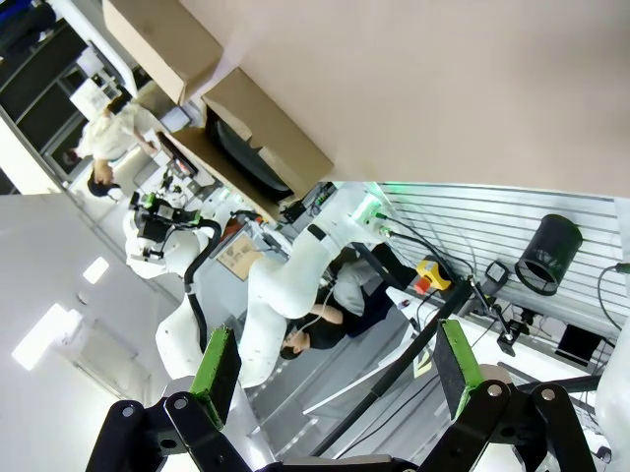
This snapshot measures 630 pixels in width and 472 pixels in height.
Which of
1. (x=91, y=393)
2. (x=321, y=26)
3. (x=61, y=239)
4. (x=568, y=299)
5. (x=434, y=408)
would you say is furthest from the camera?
(x=61, y=239)

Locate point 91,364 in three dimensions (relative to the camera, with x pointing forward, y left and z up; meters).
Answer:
(2.460, 1.860, -1.004)

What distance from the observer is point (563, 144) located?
8.80 inches

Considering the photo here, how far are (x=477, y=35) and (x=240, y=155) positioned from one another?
1.721ft

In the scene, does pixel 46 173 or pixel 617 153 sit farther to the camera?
pixel 46 173

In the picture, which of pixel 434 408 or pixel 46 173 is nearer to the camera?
pixel 434 408

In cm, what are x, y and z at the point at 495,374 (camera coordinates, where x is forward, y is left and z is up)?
(10.0, -5.8, -4.2)

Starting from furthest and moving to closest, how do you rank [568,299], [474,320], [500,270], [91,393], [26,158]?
[26,158] → [91,393] → [474,320] → [500,270] → [568,299]

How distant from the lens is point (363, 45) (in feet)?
1.017

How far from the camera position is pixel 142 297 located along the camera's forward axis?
4798 mm

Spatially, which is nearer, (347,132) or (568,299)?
(347,132)

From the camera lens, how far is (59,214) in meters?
4.452

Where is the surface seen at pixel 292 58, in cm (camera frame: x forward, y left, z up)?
(41.9, 2.9, 23.8)

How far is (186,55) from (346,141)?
30.0cm

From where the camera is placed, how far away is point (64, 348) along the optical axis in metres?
2.303

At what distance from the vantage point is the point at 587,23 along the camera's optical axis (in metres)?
0.135

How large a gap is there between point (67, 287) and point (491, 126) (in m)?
4.006

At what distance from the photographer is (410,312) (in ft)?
3.615

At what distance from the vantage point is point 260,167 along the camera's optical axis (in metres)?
0.670

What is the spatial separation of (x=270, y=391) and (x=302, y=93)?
14.999 feet

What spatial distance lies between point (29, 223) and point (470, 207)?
4628 millimetres

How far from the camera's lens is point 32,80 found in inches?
177.86

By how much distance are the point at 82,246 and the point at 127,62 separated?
3890 mm
